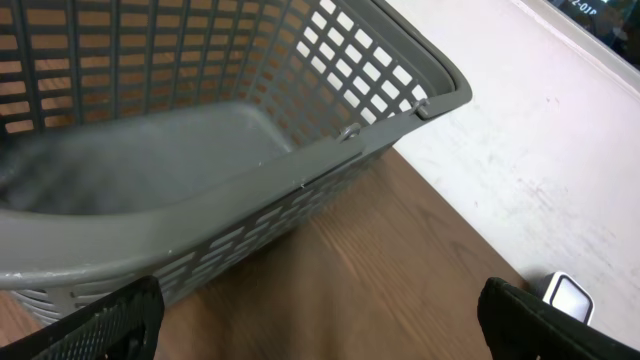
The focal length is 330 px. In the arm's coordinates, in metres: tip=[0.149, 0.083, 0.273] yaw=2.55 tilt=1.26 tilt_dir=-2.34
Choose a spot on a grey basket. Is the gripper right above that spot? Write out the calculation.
Grey basket: at (325, 60)
Spot straight below the gripper: below the image
Offset right in the image ~ 0.057 m
Offset up in the image ~ 0.384 m
Image right, in the arm's axes = (cos(yaw), sin(yaw)) = (cos(2.55), sin(2.55)) = (-0.830, 0.558)
Image up, in the arm's axes = (-sin(yaw), cos(yaw)) = (-0.558, -0.830)
Move = offset right * image right + offset up * image up = 0.057 * (-0.830, 0.558) + 0.384 * (-0.558, -0.830) = (-0.262, -0.287) m
Target = tip + move = (0.149, 0.083) + (-0.262, -0.287) = (-0.113, -0.204) m
Length of the move = sqrt((-0.262)**2 + (-0.287)**2) = 0.389 m
Lined up (within 0.02 m)? 0.389 >= 0.02, so no
